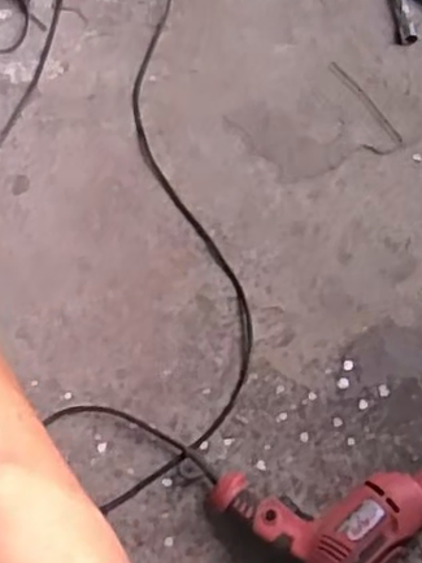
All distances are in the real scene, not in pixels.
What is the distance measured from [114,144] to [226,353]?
0.380m

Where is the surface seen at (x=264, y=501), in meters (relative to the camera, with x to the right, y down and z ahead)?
(0.062, 0.244, 0.955)

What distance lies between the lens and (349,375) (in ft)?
3.459

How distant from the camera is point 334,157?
120.3 cm

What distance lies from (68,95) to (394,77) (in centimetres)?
51.6

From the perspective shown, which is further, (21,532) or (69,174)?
(69,174)

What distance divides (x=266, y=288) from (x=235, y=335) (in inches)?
3.06

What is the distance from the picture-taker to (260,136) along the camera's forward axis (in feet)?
4.014

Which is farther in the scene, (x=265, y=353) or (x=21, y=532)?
(x=265, y=353)

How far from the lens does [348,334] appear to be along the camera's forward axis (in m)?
1.086

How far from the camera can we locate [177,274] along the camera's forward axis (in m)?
1.134

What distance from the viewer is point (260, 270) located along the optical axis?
1132 millimetres

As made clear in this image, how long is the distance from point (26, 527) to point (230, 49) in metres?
1.216

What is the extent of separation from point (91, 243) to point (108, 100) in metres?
0.261

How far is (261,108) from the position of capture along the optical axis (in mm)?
1249

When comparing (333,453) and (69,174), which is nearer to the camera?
(333,453)

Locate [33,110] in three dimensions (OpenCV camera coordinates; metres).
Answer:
(-0.271, -0.263, 1.286)

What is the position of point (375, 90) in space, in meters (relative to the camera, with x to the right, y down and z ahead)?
(0.261, -0.304, 1.275)

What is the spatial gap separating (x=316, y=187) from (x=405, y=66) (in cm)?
28.2

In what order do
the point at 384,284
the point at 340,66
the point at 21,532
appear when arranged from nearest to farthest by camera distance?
the point at 21,532 < the point at 384,284 < the point at 340,66

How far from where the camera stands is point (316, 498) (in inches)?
39.25

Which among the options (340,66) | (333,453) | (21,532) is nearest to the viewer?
(21,532)

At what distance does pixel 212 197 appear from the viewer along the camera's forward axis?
1.190 meters
